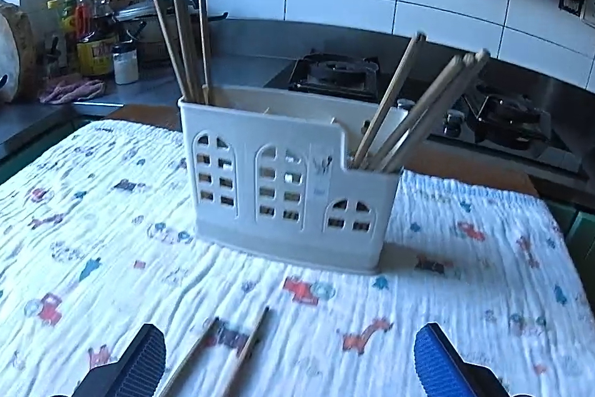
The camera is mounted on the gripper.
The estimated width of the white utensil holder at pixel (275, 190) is 18.5 centimeters.
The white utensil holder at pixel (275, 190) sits 32.4 centimeters from the camera.
